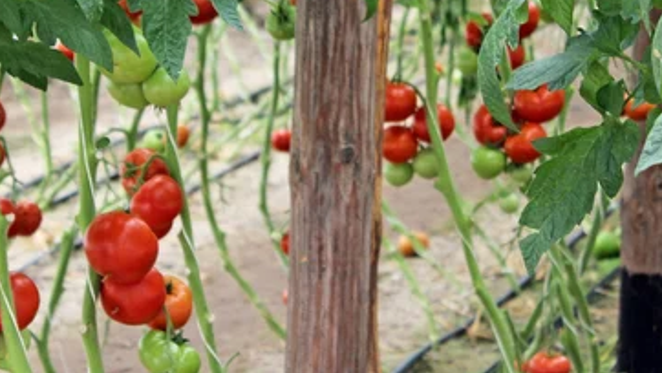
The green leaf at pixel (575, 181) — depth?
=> 2.21 m.
